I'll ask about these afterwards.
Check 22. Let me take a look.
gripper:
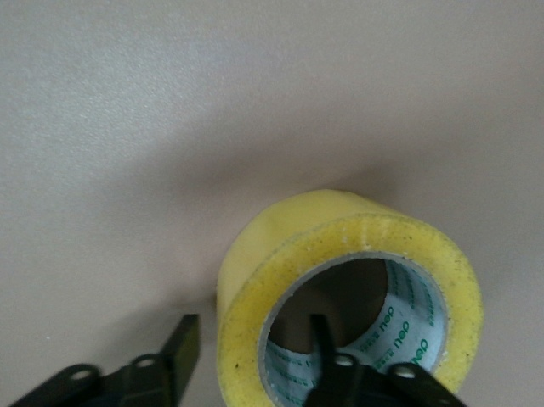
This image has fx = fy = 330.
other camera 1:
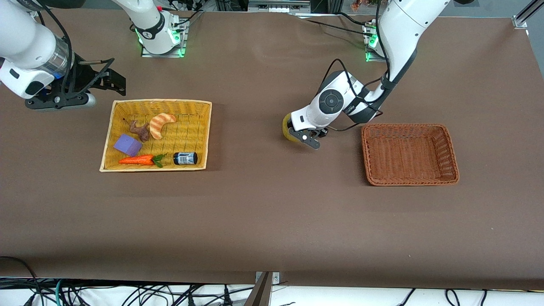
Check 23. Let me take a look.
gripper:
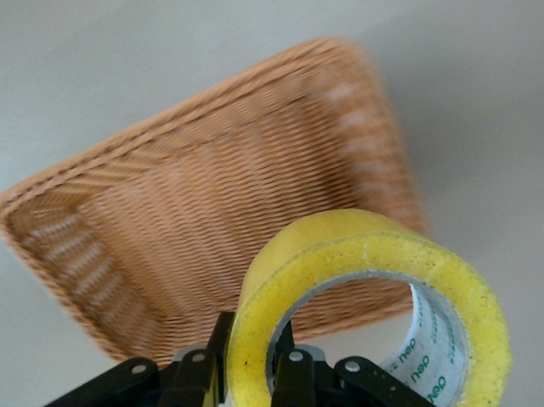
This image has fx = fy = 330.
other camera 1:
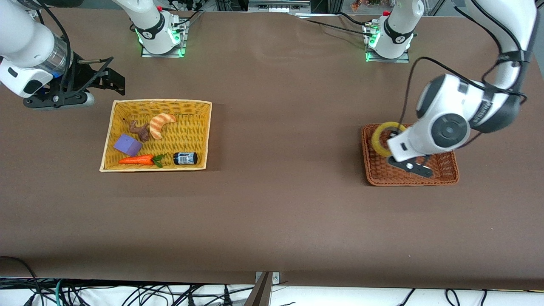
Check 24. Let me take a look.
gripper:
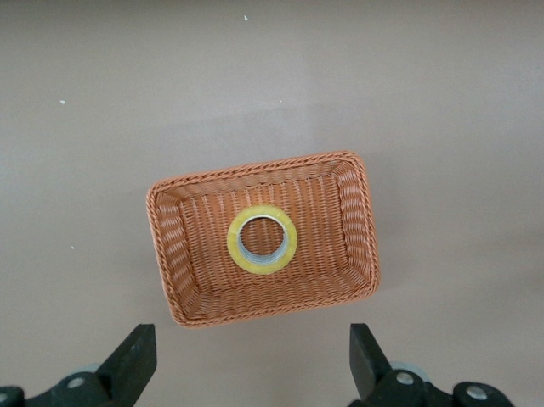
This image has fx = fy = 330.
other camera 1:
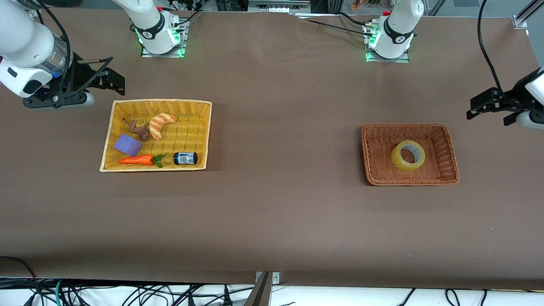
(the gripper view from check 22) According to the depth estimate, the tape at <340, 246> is 0.118 metres from the camera.
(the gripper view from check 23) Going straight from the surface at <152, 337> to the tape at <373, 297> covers 0.247 metres.
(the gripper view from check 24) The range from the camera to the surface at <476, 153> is 0.582 metres.
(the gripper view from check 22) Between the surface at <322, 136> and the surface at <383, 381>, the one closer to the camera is the surface at <383, 381>.
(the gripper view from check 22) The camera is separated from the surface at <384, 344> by 0.171 metres.
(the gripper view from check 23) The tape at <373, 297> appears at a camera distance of 0.317 metres.
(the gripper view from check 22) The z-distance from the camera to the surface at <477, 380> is 0.207 metres.
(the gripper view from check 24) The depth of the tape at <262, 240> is 0.575 metres.
